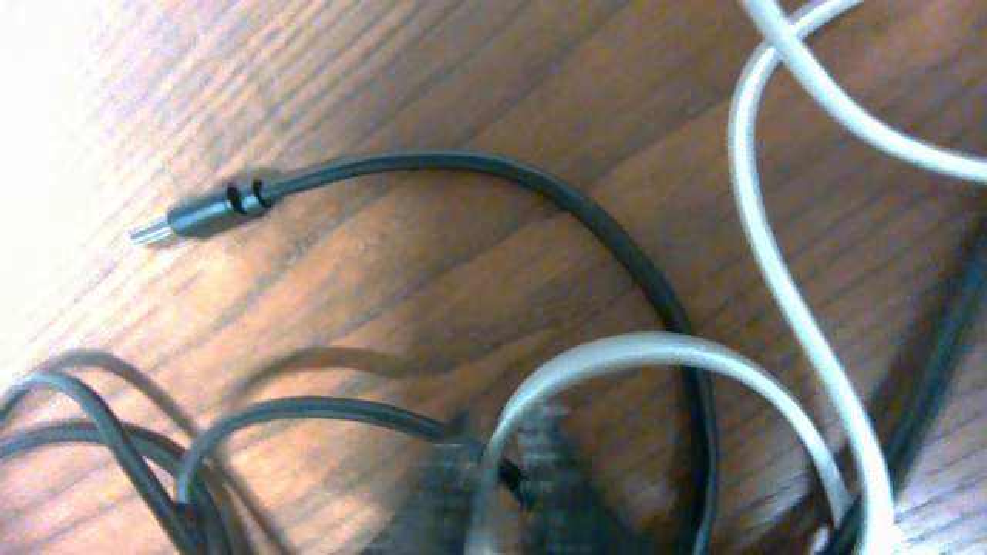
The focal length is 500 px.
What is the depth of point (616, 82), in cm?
10.6
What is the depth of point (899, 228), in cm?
8.7
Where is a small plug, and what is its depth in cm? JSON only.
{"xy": [210, 213], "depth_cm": 13.6}
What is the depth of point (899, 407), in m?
0.085
